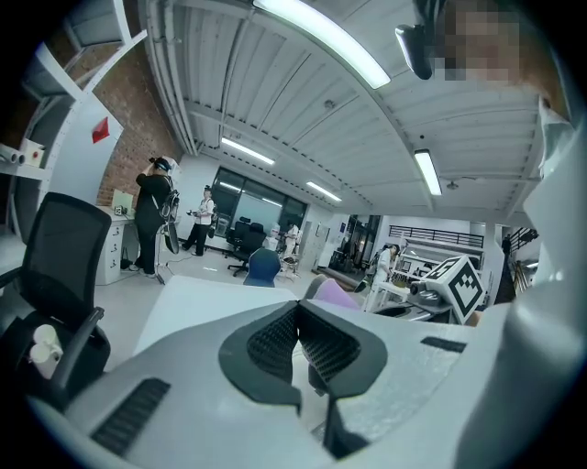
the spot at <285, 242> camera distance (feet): 14
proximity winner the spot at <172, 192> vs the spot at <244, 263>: spot at <172, 192>
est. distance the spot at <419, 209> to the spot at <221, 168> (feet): 20
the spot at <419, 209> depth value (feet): 10
